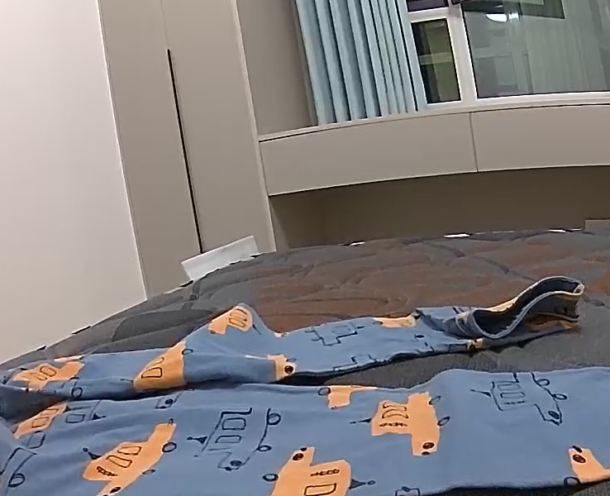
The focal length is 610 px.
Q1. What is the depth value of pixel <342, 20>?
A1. 2376 mm

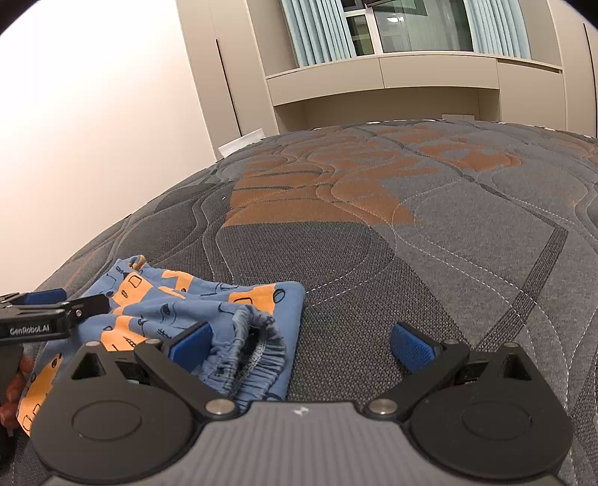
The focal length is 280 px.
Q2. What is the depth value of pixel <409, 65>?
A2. 1146 mm

